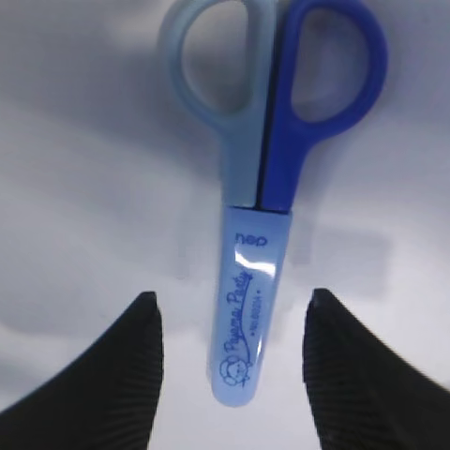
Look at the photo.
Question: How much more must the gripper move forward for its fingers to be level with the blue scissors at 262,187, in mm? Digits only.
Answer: 15

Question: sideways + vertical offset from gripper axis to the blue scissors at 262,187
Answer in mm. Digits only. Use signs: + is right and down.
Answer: 9, -27

